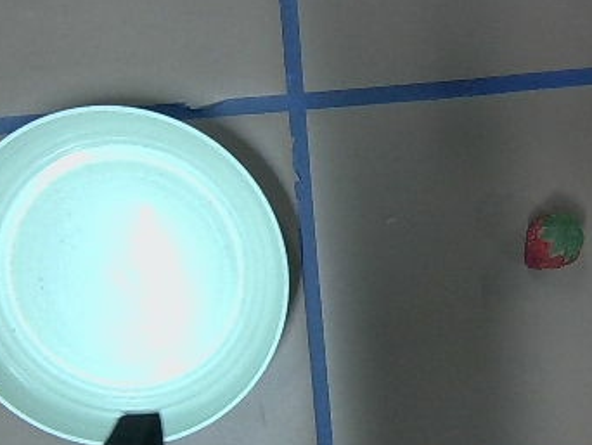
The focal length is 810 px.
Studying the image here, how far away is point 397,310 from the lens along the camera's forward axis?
1.590 ft

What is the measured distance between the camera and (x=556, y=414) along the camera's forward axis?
1.611ft

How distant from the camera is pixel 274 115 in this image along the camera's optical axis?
0.469 meters

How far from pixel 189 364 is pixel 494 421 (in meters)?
0.190

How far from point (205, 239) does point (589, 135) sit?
232 mm

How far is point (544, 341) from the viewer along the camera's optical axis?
484 millimetres

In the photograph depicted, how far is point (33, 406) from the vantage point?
1.582 ft

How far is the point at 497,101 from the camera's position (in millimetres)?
463

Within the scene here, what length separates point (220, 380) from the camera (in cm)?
48.1

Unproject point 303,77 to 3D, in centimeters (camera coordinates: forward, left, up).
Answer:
(46.5, -0.5, 8.3)

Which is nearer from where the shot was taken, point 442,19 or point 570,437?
point 442,19

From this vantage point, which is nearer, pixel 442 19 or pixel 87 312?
pixel 442 19

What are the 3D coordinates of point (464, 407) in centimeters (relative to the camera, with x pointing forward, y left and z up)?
(49.2, -10.4, -11.5)

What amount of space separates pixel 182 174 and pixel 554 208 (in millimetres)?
218

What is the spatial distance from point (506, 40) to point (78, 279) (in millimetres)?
284

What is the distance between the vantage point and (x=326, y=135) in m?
0.470

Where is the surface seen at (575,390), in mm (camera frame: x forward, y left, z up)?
(488, -173, -104)

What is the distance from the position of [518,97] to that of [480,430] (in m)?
0.204

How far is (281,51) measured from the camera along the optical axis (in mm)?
464

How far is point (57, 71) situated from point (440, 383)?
0.290m
